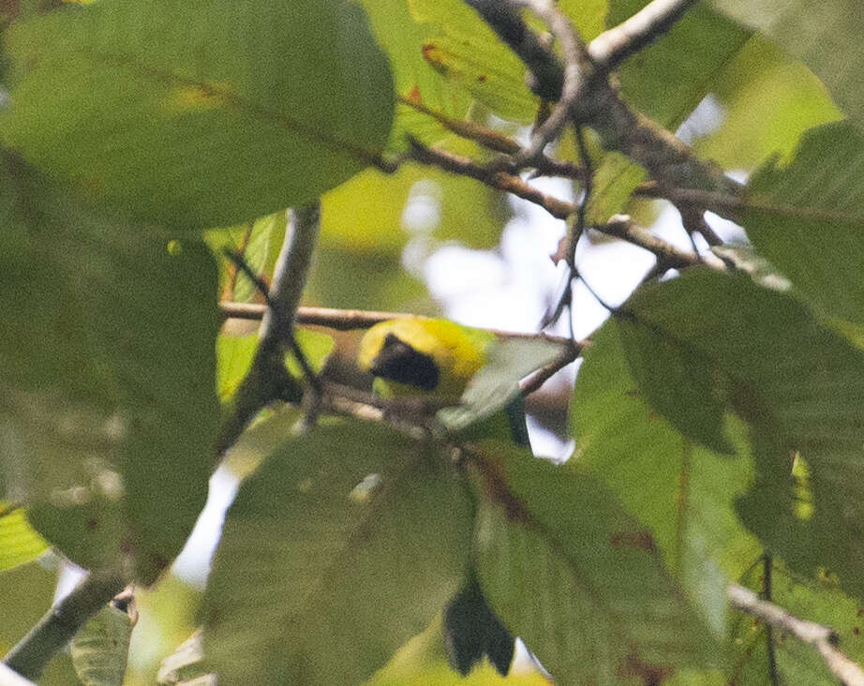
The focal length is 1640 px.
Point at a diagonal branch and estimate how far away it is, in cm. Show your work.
Pixel: (274, 331)
Edge pixels: (221, 454), (315, 203)
Apparent size = √((315 − 221)² + (454 − 203)²) = 268 px
Physical size ≈ 10.3 cm
Depth = focal length × physical size ÷ apparent size = 1640 × 10.3 ÷ 268 = 63.0 cm
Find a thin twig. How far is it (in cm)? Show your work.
Pixel: (357, 320)
Edge pixels: (219, 305), (568, 339)
Apparent size = √((568 − 219)² + (339 − 305)²) = 351 px
Physical size ≈ 16.7 cm
Depth = focal length × physical size ÷ apparent size = 1640 × 16.7 ÷ 351 = 78.0 cm
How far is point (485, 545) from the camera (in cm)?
59.8
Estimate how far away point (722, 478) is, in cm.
64.3
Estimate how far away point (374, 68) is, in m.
0.574
